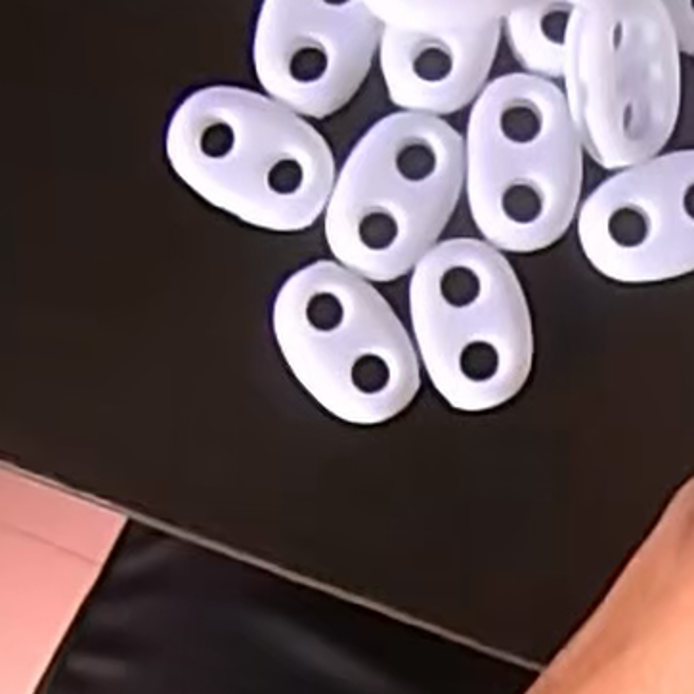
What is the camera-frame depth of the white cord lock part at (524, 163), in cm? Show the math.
Edge pixels: (522, 73), (521, 253)
Actual size parallel to the image plane: about 2.4 cm
Size in pixels = sqrt((522 - 521)^2 + (253 - 73)^2) = 180 px
Focal length: about 1410 px
Distance from the camera = focal length * actual size / size in pixels = 1410 * 2.4 / 180 = 18.8 cm
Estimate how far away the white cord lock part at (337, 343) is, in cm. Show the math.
Edge pixels: (294, 274), (396, 416)
Actual size parallel to the image plane: about 2.4 cm
Size in pixels = sqrt((396 - 294)^2 + (416 - 274)^2) = 175 px
Distance from the camera = focal length * actual size / size in pixels = 1410 * 2.4 / 175 = 19.3 cm
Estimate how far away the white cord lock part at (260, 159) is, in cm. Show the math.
Edge pixels: (172, 116), (330, 195)
Actual size parallel to the image plane: about 2.3 cm
Size in pixels = sqrt((330 - 172)^2 + (195 - 116)^2) = 177 px
Distance from the camera = focal length * actual size / size in pixels = 1410 * 2.3 / 177 = 18.3 cm
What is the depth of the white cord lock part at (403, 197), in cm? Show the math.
Edge pixels: (435, 116), (357, 272)
Actual size parallel to the image plane: about 2.3 cm
Size in pixels = sqrt((435 - 357)^2 + (272 - 116)^2) = 174 px
Distance from the camera = focal length * actual size / size in pixels = 1410 * 2.3 / 174 = 18.6 cm
